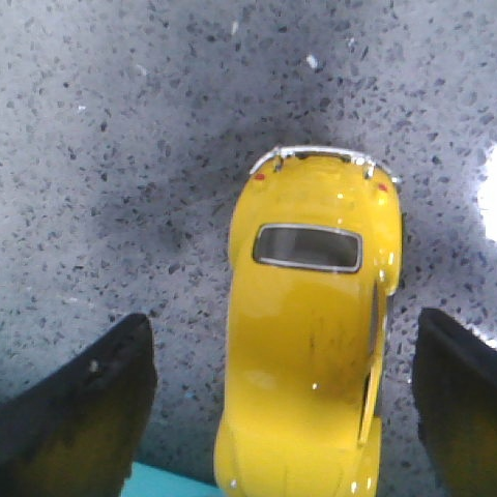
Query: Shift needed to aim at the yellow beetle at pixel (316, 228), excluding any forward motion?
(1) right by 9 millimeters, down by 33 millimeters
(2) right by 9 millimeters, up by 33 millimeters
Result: 2
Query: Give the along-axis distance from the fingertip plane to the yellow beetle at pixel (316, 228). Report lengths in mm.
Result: 6 millimeters
